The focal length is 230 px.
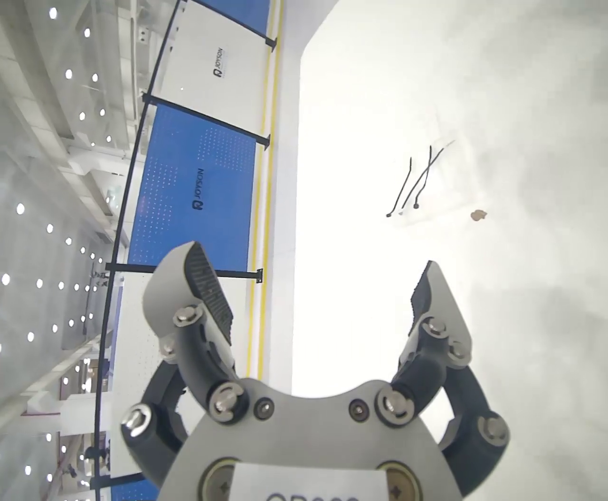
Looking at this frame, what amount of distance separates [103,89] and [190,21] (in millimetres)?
3361

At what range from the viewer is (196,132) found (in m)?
2.008

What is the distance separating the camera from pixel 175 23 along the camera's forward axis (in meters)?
1.997

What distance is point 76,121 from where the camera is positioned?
3.777 metres

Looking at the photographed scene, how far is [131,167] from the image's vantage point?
1.750 meters

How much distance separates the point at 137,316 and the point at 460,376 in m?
1.634

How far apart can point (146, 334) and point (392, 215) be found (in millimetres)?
1479

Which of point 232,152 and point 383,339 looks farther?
point 232,152

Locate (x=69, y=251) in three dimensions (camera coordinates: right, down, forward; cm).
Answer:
(-465.3, 0.6, 412.5)

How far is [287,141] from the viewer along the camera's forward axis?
2.031m

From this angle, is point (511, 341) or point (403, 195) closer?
point (511, 341)

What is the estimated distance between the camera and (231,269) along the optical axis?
2093mm

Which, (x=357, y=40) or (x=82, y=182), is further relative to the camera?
(x=82, y=182)

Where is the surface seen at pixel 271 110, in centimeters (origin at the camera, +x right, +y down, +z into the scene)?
(-42.5, -157.1, 248.7)

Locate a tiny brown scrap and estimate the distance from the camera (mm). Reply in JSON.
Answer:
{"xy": [478, 214], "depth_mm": 219}

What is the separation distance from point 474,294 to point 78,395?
206.89 inches

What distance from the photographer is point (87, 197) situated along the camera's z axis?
4230 millimetres

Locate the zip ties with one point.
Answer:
[426,170]

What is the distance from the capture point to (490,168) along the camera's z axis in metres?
0.212
